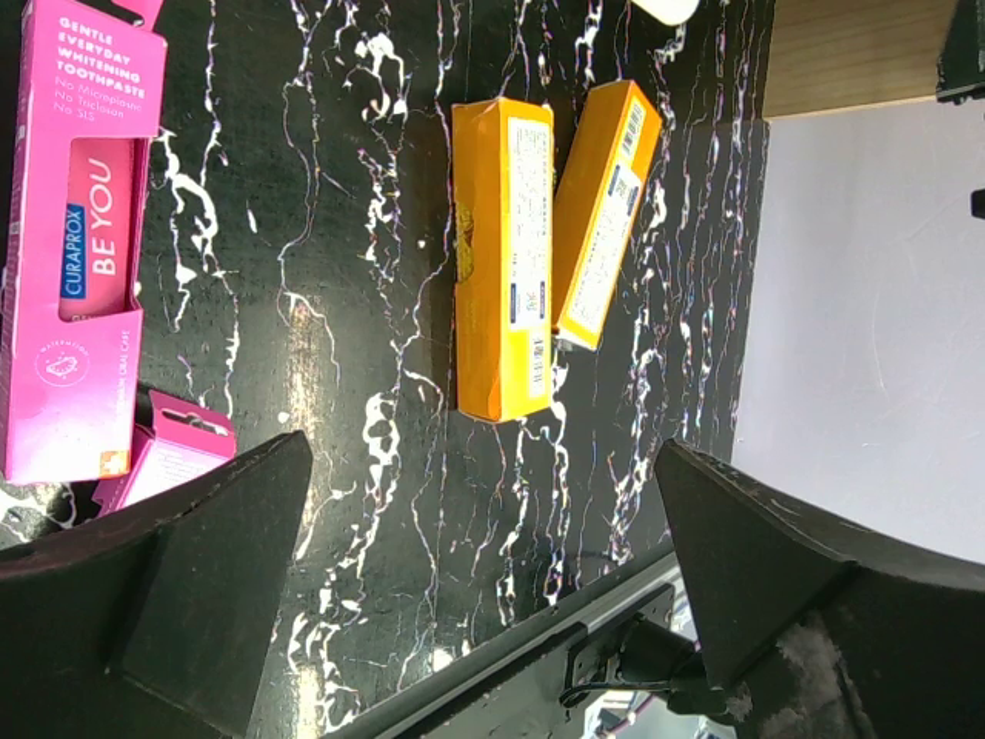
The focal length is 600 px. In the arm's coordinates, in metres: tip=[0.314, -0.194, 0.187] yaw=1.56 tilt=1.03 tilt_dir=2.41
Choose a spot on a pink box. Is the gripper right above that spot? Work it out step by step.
Pink box: at (90, 65)
Going straight down, the gripper lands at: (194, 371)
Error right in the picture ≈ -0.040 m
Error up in the picture ≈ 0.110 m
Picture right, in the arm's axes = (cos(yaw), sin(yaw)) = (cos(1.56), sin(1.56)) = (0.011, 1.000)
Picture up, in the arm's axes = (-sin(yaw), cos(yaw)) = (-1.000, 0.011)
Move = error right × picture right + error up × picture up = -0.040 × (0.011, 1.000) + 0.110 × (-1.000, 0.011) = (-0.110, -0.039) m
Goal = tip + move = (0.314, -0.194) + (-0.110, -0.039) = (0.204, -0.233) m
Length of the move = √((-0.110)² + (-0.039)²) = 0.117 m
Lined up (within 0.02 m)? 0.117 ≥ 0.02, so no
